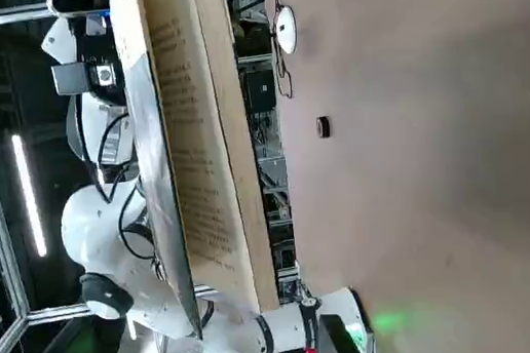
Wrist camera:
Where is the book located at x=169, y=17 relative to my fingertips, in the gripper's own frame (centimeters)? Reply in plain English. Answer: In the end effector's own frame, reaching the book located at x=169, y=17 takes a move of 2.6 centimeters to the left, 13.7 centimeters up and 8.5 centimeters forward.
